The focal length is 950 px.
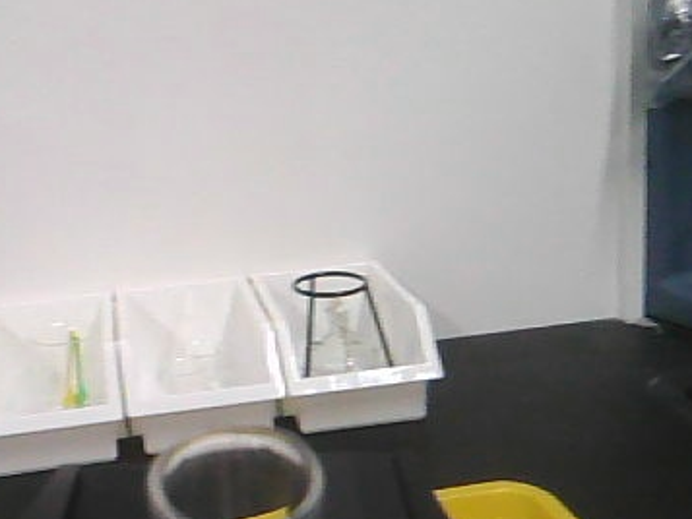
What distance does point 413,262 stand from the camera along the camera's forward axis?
1165 mm

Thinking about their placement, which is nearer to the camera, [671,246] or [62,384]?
[62,384]

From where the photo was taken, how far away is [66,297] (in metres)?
1.063

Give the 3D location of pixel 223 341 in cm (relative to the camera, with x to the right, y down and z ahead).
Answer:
(-14.2, 9.6, 110.3)

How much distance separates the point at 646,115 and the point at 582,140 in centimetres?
7.3

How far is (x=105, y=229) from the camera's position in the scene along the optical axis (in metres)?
1.058

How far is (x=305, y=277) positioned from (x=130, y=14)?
13.29 inches

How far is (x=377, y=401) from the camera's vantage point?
958 mm

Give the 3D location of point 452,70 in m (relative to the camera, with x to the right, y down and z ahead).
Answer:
(0.118, -0.213, 1.117)

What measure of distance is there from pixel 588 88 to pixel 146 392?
2.027ft

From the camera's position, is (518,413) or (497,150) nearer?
(518,413)

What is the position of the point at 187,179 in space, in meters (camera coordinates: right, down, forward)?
(-0.179, -0.091, 1.068)

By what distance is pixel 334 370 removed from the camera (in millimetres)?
1018

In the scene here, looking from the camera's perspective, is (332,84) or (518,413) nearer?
(518,413)

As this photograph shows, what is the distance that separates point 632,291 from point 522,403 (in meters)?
0.296

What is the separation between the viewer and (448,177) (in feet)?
3.768

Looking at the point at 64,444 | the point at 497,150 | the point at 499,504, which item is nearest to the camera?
the point at 499,504

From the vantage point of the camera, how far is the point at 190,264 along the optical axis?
109.5 centimetres

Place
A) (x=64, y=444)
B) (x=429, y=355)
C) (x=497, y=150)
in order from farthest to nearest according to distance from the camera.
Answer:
(x=497, y=150), (x=429, y=355), (x=64, y=444)

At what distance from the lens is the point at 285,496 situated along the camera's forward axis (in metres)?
0.101

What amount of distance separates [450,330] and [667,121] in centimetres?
34.4

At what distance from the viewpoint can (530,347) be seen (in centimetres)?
116.4

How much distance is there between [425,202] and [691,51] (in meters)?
0.317
